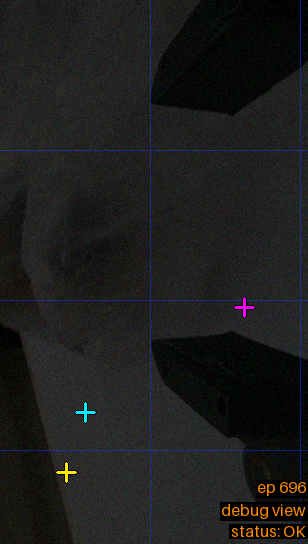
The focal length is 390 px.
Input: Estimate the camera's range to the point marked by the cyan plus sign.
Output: 41.9 cm
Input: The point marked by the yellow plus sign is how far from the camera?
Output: 46.4 cm
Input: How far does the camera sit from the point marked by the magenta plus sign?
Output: 23.7 cm
